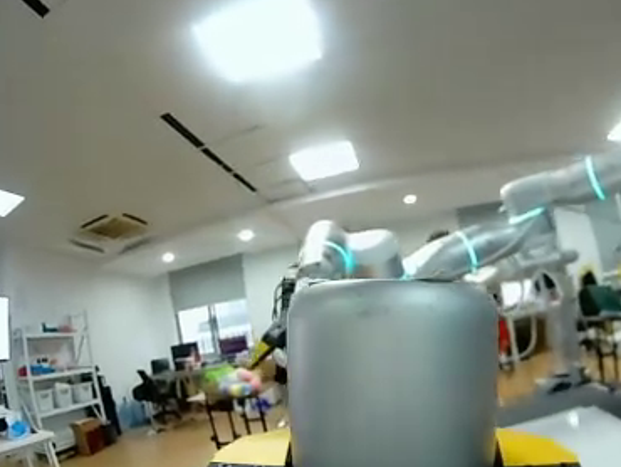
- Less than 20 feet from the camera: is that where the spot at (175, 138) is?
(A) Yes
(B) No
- A
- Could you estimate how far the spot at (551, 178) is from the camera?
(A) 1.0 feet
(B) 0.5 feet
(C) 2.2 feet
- C
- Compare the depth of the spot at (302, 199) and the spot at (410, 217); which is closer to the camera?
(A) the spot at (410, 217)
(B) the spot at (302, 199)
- B
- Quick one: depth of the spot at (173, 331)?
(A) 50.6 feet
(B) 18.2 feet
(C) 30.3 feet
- B
